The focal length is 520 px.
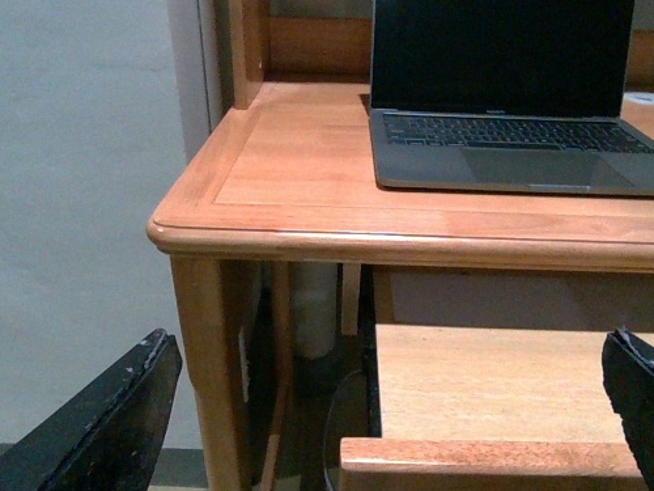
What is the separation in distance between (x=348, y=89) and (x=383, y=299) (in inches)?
14.76

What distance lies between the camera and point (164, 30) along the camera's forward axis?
0.585 metres

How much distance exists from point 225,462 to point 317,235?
0.921 feet

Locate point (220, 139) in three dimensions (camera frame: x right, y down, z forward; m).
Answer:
(-0.111, -0.110, 0.547)

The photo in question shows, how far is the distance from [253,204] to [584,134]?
0.371 metres

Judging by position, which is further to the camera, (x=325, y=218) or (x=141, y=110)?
(x=141, y=110)

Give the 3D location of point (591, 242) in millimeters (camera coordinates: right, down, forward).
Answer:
(191, -2, 368)

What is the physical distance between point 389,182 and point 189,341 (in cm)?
21.4

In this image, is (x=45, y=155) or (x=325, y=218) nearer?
(x=325, y=218)

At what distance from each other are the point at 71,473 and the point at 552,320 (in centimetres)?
40.7

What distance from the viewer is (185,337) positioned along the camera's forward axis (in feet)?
1.447

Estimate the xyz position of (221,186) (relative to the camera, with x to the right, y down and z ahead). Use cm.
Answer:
(-8.8, -5.0, 44.3)

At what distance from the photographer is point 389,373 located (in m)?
0.362

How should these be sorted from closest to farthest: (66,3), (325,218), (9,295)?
1. (325,218)
2. (66,3)
3. (9,295)

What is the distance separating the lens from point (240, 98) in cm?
63.3

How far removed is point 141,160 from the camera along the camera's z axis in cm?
66.1

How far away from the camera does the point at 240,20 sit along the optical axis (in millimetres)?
586

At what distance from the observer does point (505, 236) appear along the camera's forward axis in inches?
14.63

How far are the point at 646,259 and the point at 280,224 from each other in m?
0.266

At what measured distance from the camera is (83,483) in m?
0.072

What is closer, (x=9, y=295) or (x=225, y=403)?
(x=225, y=403)

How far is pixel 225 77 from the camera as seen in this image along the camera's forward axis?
2.335 ft

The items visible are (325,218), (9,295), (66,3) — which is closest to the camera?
(325,218)
